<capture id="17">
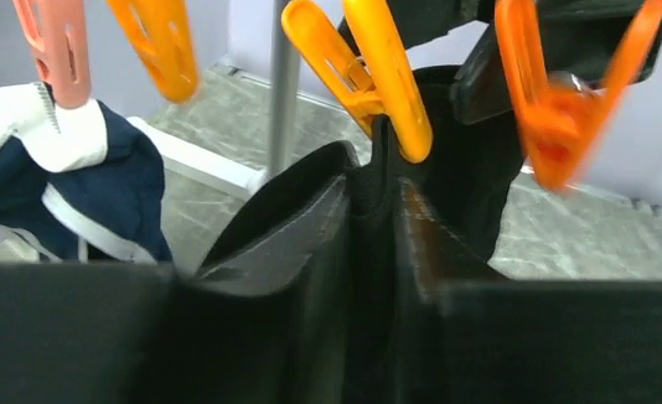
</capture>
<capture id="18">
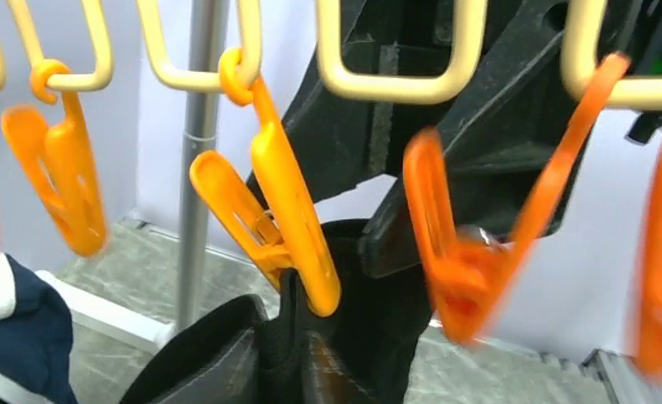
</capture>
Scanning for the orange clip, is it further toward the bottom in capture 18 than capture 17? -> Yes
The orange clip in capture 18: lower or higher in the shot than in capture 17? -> Lower
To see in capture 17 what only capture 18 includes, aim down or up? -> Up
